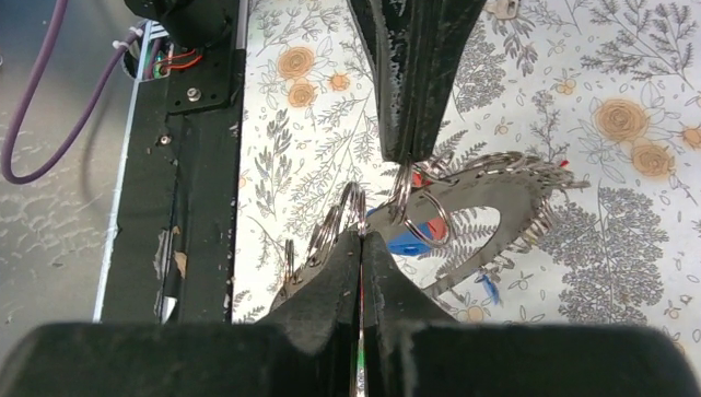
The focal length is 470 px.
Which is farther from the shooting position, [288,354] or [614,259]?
[614,259]

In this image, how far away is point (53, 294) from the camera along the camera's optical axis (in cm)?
44.5

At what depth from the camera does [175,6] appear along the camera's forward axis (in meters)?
0.444

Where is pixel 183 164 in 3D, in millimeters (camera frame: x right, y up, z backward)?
(-162, 33, -463)

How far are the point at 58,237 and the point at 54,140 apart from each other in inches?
4.68

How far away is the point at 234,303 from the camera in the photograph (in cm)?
40.1

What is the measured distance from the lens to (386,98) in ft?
0.422

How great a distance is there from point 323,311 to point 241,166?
379mm

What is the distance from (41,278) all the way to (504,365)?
1.719 ft

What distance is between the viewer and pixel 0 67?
584 mm

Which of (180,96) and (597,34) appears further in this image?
(180,96)

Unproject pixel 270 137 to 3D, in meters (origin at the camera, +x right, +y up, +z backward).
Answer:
(-0.076, 0.059, -0.453)

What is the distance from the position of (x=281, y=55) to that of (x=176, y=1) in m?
0.109

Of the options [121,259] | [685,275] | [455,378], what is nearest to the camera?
[455,378]

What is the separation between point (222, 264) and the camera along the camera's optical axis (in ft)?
1.369

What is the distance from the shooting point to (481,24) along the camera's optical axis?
0.442 meters

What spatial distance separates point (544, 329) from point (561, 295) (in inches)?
13.52

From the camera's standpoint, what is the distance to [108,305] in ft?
1.397

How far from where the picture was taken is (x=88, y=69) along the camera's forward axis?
54.7cm

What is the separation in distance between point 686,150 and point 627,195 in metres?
0.059

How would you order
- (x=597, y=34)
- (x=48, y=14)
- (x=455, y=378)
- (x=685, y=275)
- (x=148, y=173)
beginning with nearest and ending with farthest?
(x=455, y=378) < (x=685, y=275) < (x=597, y=34) < (x=148, y=173) < (x=48, y=14)

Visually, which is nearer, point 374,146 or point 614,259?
point 614,259

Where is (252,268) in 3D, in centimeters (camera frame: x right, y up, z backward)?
(-8.4, -6.0, -40.9)
